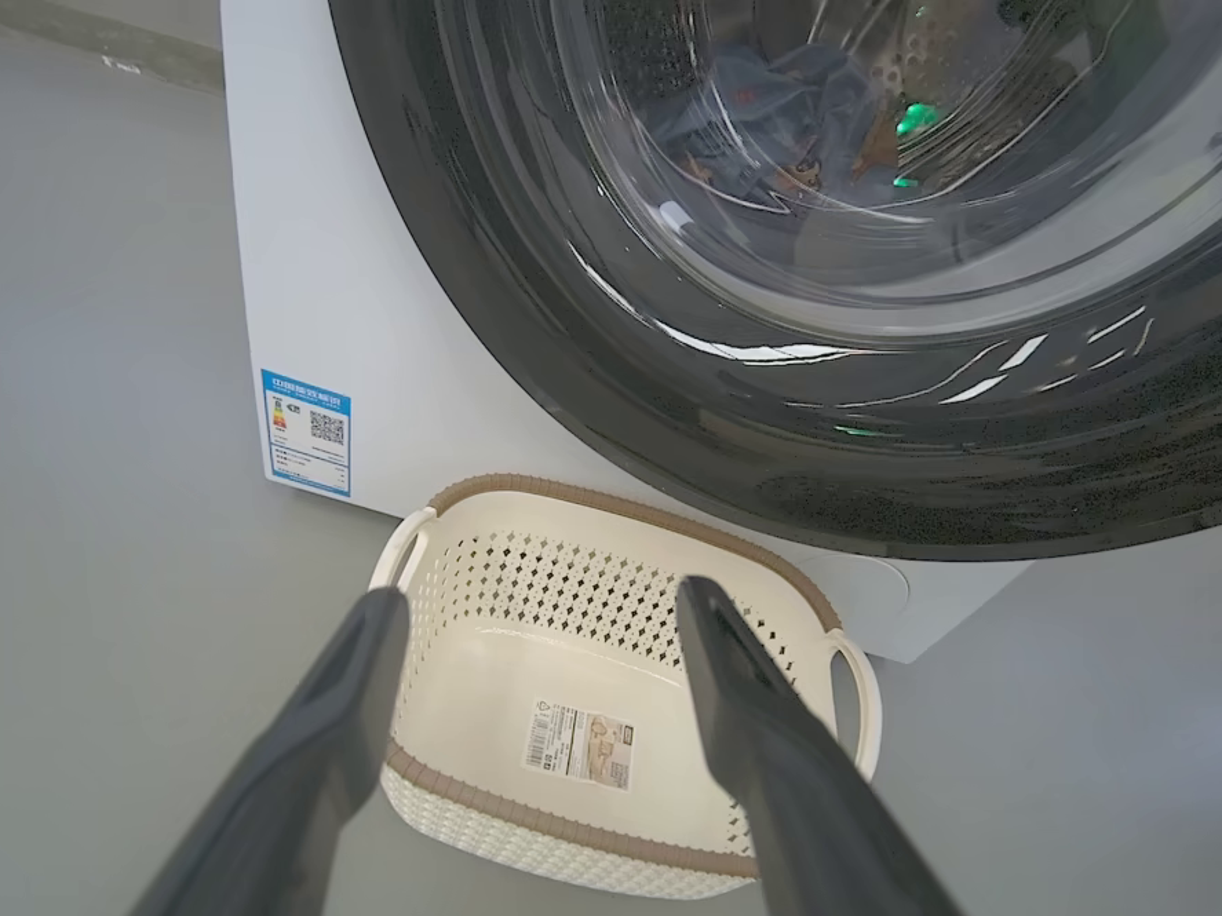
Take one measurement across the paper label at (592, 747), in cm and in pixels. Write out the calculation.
Real span ≈ 7.5 cm
Opposite edges: (529, 733), (631, 756)
Span in the image = √((631 − 529)² + (756 − 733)²) = 105 px
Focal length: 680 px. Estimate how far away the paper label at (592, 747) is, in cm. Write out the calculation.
Distance = focal length × real span / span in the image = 680 × 7.5 / 105 = 48.6 cm
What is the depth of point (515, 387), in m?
0.45
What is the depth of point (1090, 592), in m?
0.75
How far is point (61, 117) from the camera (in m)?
0.94
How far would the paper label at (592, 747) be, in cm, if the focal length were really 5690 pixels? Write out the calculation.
Distance = focal length × real span / span in the image = 5690 × 7.5 / 105 = 406.4 cm
